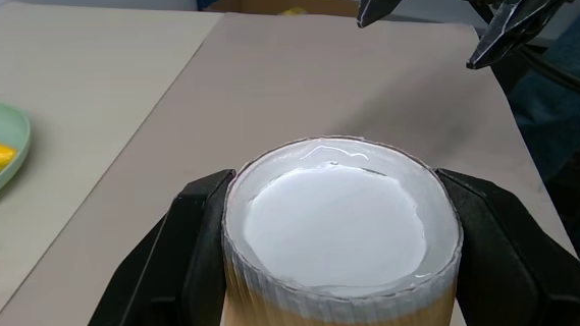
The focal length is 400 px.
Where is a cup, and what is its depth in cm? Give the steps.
Position in the image: (344, 232)
Opposite edges: (225, 268), (457, 268)
Size in pixels = 457 - 225 = 232 px
Physical size: about 4.5 cm
Distance = focal length * physical size / size in pixels = 400 * 4.5 / 232 = 7.8 cm
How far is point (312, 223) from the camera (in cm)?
8.4
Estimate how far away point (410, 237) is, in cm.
8.0
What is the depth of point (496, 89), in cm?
47.2
